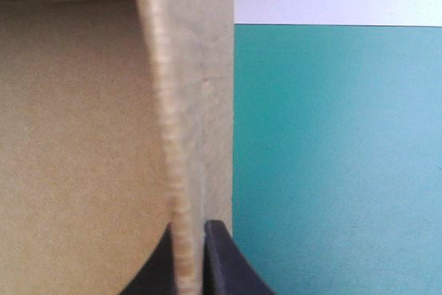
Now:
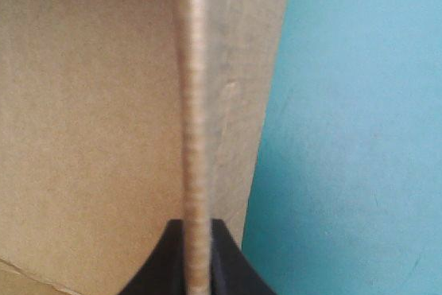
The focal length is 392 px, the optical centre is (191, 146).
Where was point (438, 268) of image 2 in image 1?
out of view
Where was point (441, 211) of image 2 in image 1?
[405, 288]
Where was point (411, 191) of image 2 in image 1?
[382, 272]
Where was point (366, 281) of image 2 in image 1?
out of view
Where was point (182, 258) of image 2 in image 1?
on the gripper
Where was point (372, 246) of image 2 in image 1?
out of view
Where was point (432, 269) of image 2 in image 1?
out of view
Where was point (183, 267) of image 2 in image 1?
on the gripper
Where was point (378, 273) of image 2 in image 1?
out of view
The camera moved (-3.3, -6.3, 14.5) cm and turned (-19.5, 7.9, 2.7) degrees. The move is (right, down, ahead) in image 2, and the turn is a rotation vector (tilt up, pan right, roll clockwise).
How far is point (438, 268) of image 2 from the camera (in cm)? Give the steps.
In image 1: out of view, so can't triangulate
Estimated depth ≈ 30.0 cm
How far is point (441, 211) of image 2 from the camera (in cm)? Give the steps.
In image 1: (405, 288)
Lens distortion: small
With the camera's turn undone = (405, 288) rotated by (19.5, -7.9, -2.7) degrees = (332, 137)
Parallax in x = 332 − 441 = -109 px
Pixels from centre = 332 − 191 = 141 px
Depth = (focal length × move right − pixels from centre × move ahead) ÷ parallax = (392 × (-3.3) − 141 × 14.5) ÷ (-109) = (-1293.6 − 2044.5) ÷ (-109) = -3338.1 ÷ (-109) = 30.6 cm
